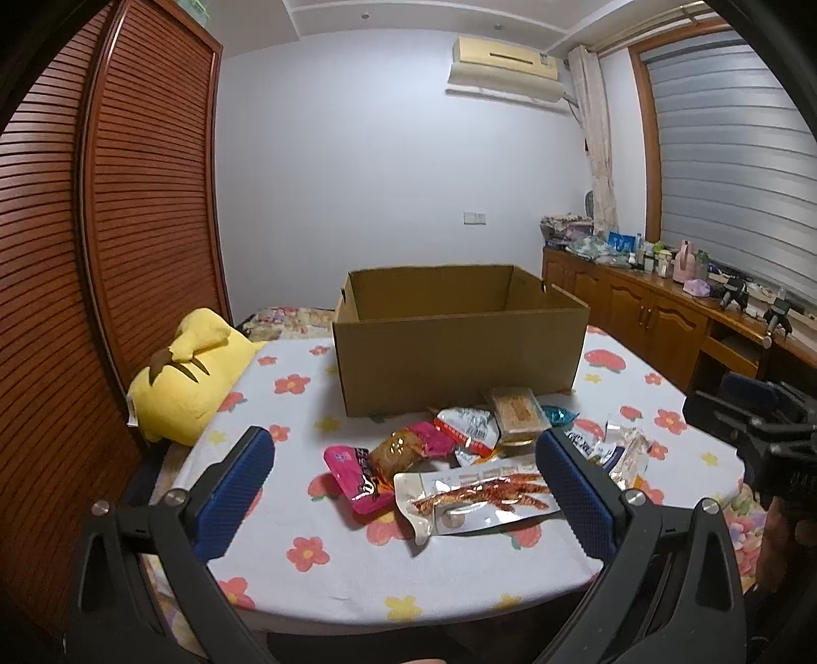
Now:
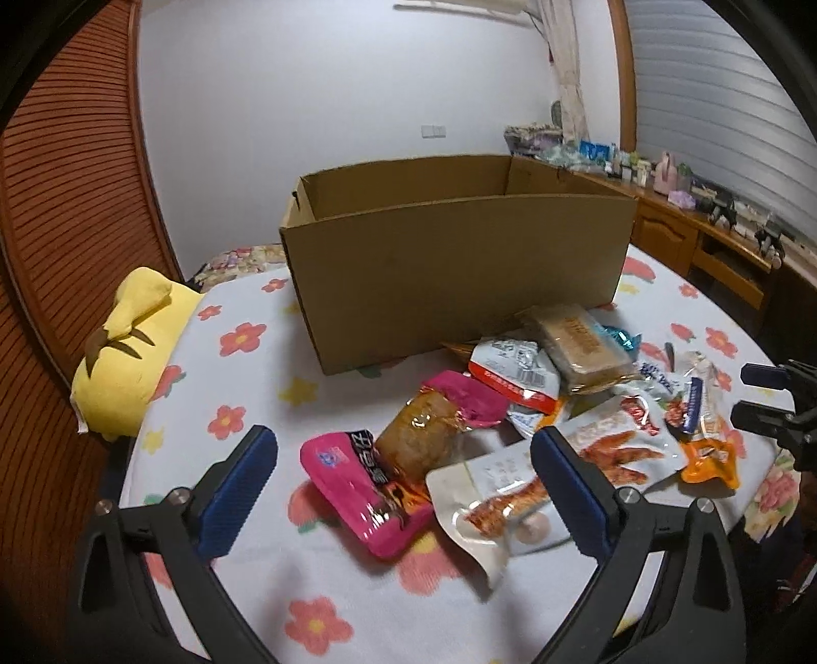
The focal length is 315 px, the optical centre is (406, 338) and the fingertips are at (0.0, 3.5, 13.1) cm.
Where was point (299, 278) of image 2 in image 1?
[341, 355]
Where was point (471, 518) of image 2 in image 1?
[415, 503]
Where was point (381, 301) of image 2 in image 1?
[390, 375]
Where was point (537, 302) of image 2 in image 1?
[498, 385]
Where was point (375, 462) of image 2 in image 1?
[367, 465]
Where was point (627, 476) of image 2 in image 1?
[529, 501]
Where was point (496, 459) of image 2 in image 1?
[440, 476]
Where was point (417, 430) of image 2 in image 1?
[394, 449]
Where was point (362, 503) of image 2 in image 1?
[355, 483]
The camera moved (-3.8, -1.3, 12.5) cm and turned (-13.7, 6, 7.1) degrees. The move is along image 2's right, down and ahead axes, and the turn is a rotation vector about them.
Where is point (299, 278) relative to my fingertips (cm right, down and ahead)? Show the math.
Match in image 1: (341, 355)
Lens distortion: small
Without the rotation = (341, 355) rotated by (13.7, -6, -7.1) degrees = (303, 289)
Disparity in y = 289 − 278 = 11 px
Pixels from centre = 289 − 338 = -49 px
Depth = (focal length × move down − pixels from centre × move ahead) / disparity = (315 × (-1.3) − (-49) × 12.5) / 11 = (-409.5 − (-612.5)) / 11 = 203 / 11 = 18.5 cm
Right of the camera ≈ -6.6 cm
Down from the camera ≈ -3.7 cm
From the fingertips = (right, down, depth) − fingertips = (-6.6, -3.7, 18.5) − (0.0, 3.5, 13.1) = (-6.6, -7.2, 5.4) cm
Between the fingers? no
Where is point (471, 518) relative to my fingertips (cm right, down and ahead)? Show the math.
Match in image 1: (415, 503)
Lens distortion: large, but it has little effect on this depth
Without the rotation = (415, 503) rotated by (13.7, -6, -7.1) degrees = (397, 416)
Disparity in y = 416 − 518 = -102 px
Pixels from centre = 416 − 338 = 78 px
Depth = (focal length × move down − pixels from centre × move ahead) / disparity = (315 × (-1.3) − 78 × 12.5) / (-102) = (-409.5 − 975) / (-102) = -1384.5 / (-102) = 13.6 cm
Right of the camera ≈ 3.2 cm
Down from the camera ≈ 9.0 cm
From the fingertips = (right, down, depth) − fingertips = (3.2, 9.0, 13.6) − (0.0, 3.5, 13.1) = (3.2, 5.5, 0.5) cm
Between the fingers? no
